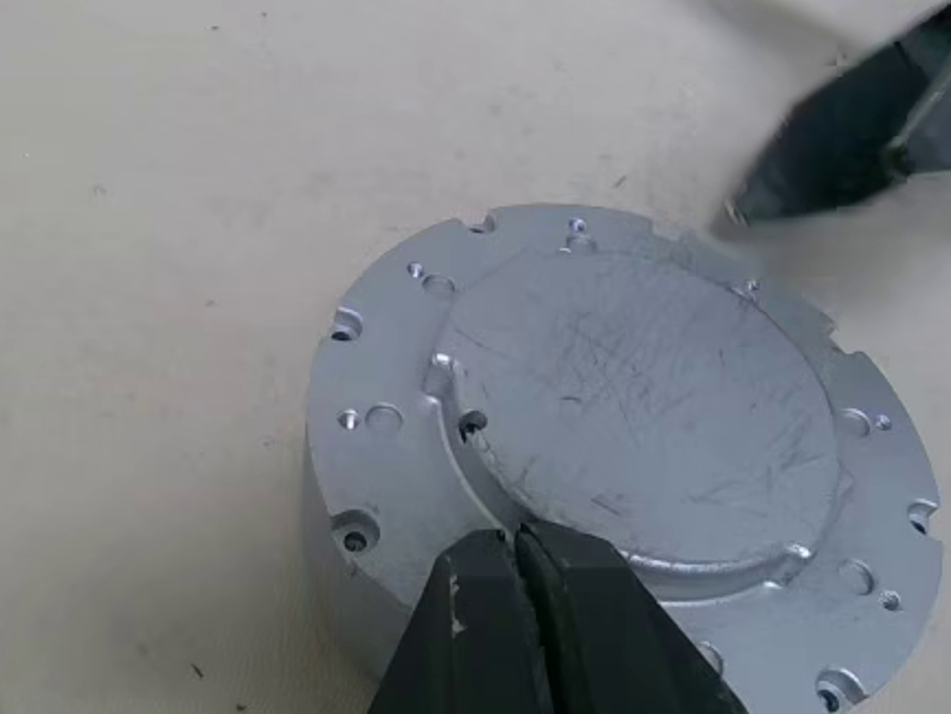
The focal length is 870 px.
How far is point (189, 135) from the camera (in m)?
0.188
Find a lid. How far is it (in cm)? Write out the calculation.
Pixel: (638, 398)
Edge pixels: (308, 408), (933, 520)
Span in pixels = sqrt((933 - 308)**2 + (520 - 408)**2) = 635 px
True span ~ 8.9 cm
Depth = focal length * true span / span in pixels = 870 * 8.9 / 635 = 12.2 cm
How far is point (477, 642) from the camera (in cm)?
7.1
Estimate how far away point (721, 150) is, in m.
0.229
